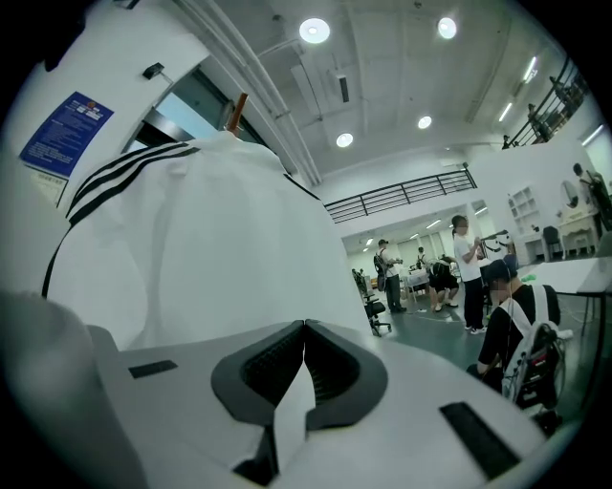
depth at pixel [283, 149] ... 319 cm
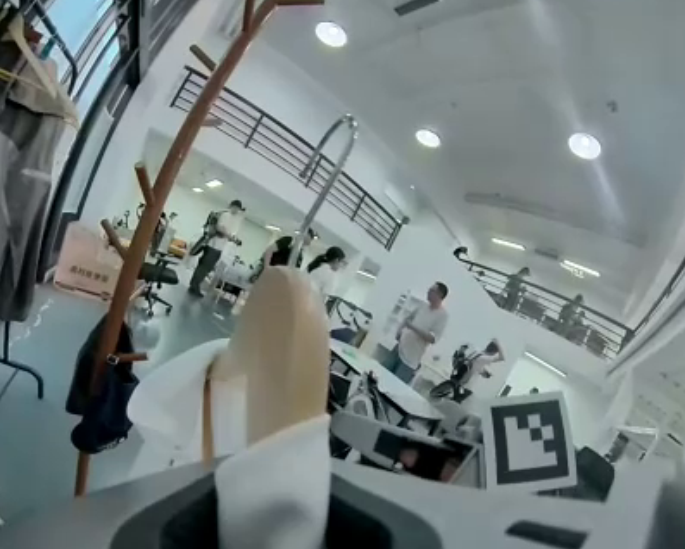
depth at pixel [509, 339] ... 505 cm
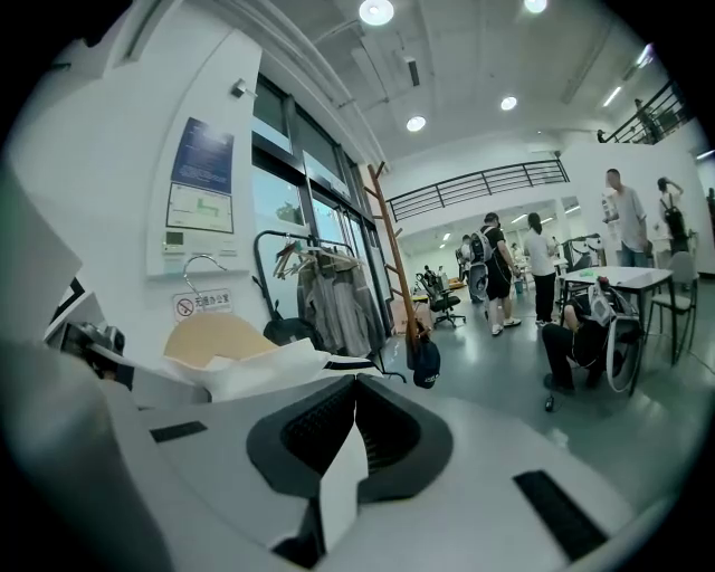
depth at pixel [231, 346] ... 13 cm
